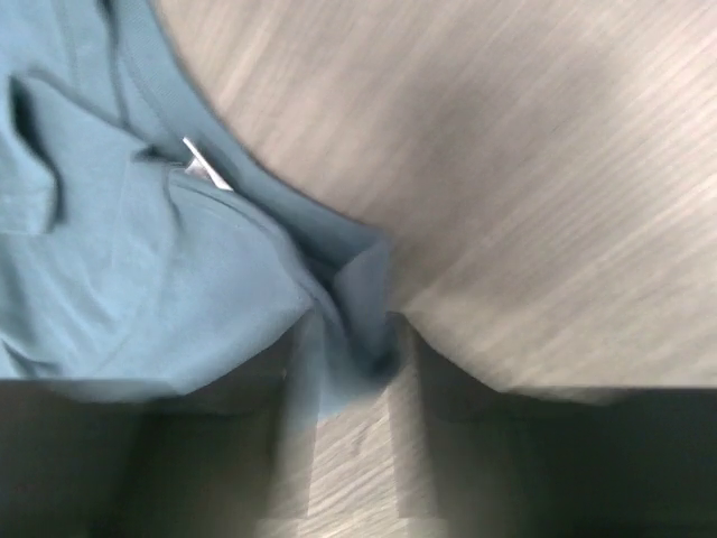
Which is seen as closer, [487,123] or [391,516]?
[487,123]

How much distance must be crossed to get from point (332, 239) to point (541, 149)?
78 millimetres

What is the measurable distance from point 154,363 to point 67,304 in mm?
64

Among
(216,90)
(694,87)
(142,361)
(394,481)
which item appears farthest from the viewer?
(142,361)

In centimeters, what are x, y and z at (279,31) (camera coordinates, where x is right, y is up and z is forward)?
(-2.8, 8.1, 14.9)

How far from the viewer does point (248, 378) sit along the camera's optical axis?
0.283 feet

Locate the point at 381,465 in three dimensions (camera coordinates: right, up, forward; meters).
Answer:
(0.010, -0.092, 0.203)

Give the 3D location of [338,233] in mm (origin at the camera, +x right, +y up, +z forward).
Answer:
(-8, 13, 165)

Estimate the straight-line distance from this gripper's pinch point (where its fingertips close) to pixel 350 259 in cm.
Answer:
2.6

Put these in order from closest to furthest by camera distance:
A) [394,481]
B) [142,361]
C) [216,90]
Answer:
[216,90], [394,481], [142,361]

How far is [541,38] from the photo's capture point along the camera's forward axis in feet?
0.394

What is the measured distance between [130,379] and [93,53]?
0.567ft

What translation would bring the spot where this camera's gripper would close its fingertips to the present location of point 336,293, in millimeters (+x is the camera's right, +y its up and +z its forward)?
(-6, 9, 14)

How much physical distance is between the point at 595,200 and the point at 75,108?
0.212 m

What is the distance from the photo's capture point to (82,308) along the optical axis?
24.6 centimetres

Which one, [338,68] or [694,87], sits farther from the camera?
[338,68]

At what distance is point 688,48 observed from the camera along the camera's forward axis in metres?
0.109

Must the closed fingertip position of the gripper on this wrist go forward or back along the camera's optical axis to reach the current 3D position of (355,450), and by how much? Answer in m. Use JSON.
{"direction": "forward", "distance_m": 0.057}

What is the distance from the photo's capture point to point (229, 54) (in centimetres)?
15.9

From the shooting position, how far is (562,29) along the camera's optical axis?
11.8 centimetres

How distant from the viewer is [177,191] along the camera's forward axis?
184mm

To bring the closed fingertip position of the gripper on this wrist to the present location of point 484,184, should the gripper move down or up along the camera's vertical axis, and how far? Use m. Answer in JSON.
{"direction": "up", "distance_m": 0.045}

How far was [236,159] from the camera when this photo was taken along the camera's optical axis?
17.1cm

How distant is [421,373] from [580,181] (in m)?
0.080

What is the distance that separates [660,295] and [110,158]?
0.722 ft

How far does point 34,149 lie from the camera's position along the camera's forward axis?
0.694 feet

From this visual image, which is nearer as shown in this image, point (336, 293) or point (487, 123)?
point (487, 123)
